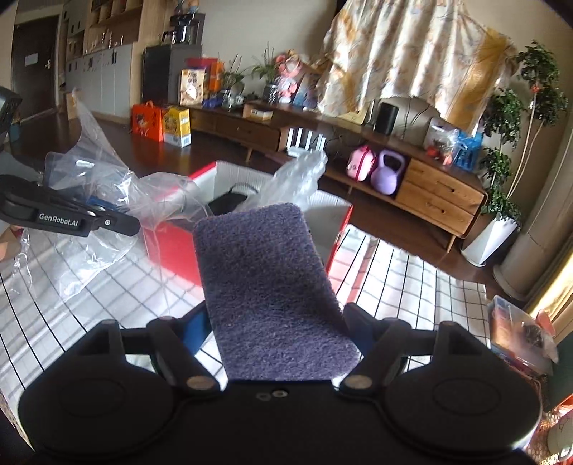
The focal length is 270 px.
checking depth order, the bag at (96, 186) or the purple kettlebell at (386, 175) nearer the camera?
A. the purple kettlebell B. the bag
B

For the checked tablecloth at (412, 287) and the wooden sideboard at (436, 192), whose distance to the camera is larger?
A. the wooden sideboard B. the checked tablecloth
A

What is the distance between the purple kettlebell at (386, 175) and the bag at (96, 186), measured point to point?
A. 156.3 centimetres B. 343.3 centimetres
A

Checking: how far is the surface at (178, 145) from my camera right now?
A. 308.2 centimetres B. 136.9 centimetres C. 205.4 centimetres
C

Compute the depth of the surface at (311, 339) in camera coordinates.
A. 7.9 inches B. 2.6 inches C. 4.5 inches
C

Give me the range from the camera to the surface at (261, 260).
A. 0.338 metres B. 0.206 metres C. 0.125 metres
C

